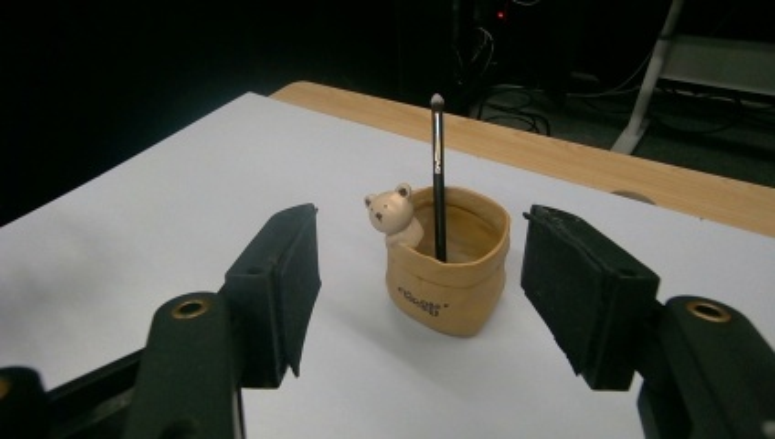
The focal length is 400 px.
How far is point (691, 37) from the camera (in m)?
1.274
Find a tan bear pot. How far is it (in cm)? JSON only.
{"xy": [448, 291], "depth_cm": 23.9}
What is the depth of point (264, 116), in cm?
56.2
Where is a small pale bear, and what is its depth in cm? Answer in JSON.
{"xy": [388, 205], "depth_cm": 23.1}
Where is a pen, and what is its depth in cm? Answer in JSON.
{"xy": [439, 246], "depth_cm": 27.0}
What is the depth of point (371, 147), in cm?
46.7
